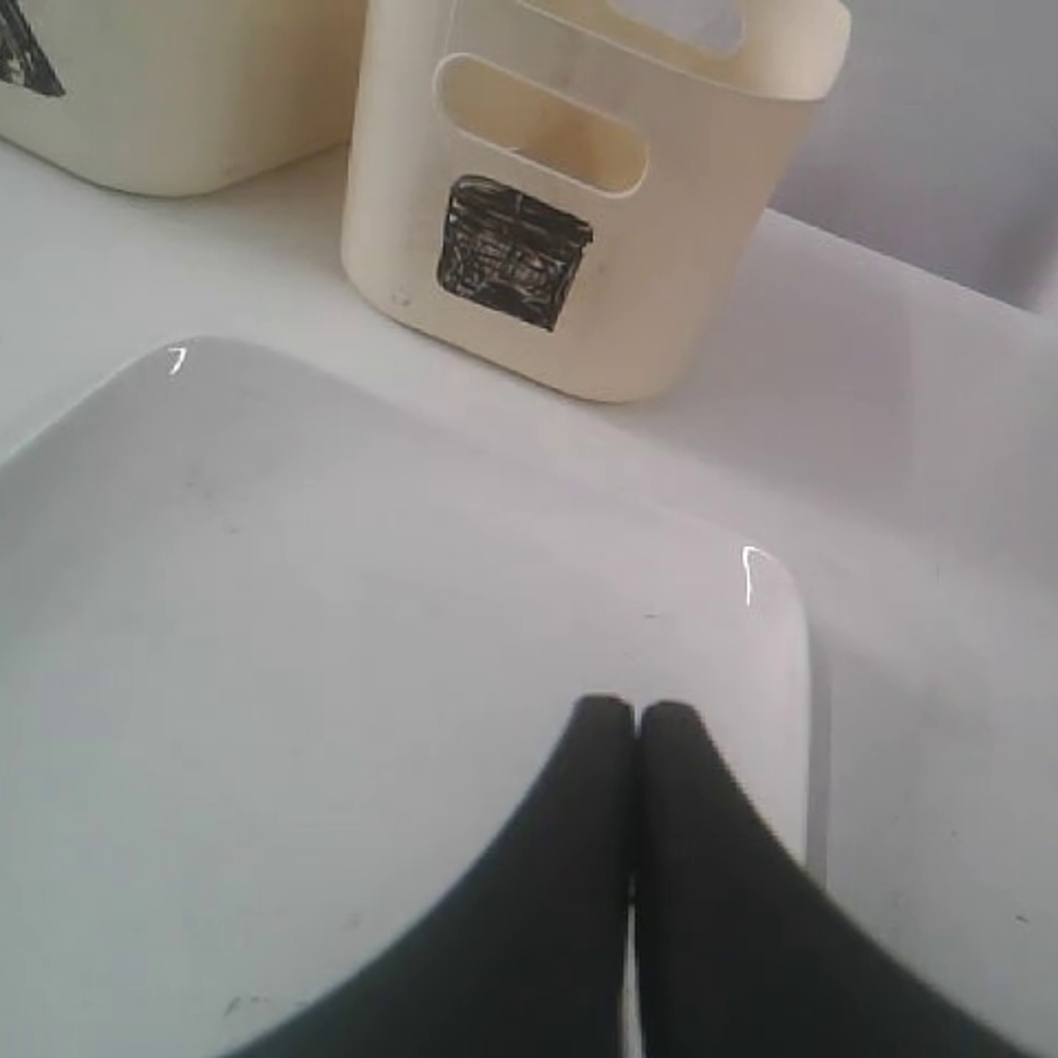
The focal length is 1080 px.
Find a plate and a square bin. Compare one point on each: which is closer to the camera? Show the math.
Plate: at (270, 662), depth ≈ 31.5 cm
Square bin: at (574, 201), depth ≈ 40.6 cm
Comparison: 31.5 < 40.6
Closer to the camera: plate
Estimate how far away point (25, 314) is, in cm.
40.0
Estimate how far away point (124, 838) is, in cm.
26.4
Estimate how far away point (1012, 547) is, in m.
0.496
